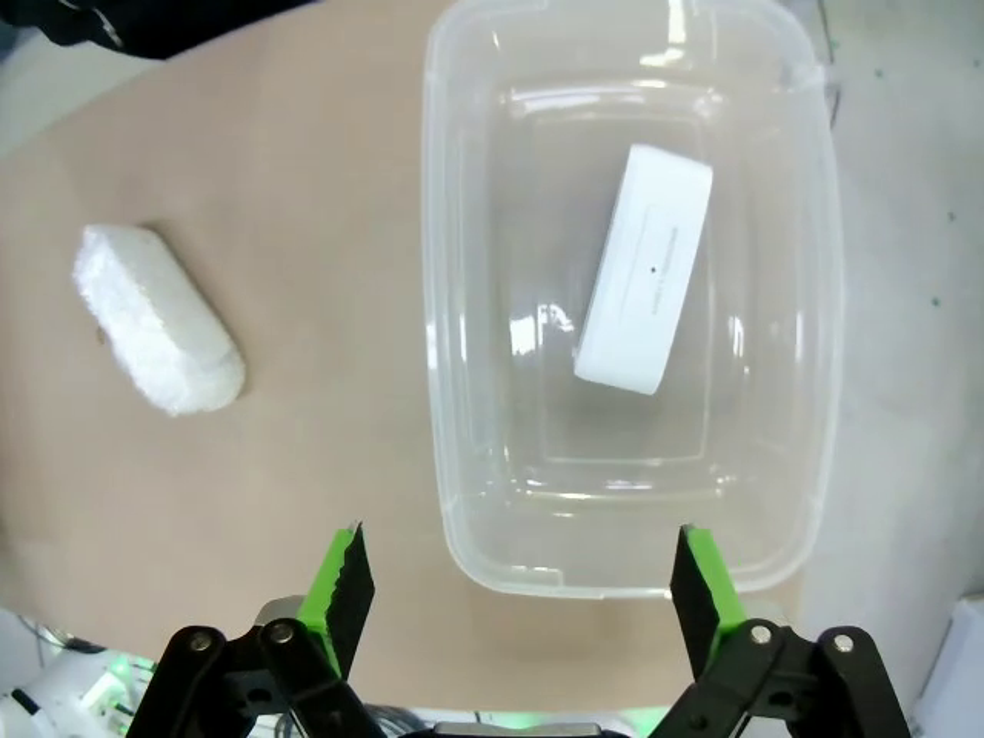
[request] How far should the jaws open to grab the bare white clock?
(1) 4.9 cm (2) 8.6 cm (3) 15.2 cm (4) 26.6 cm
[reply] 1
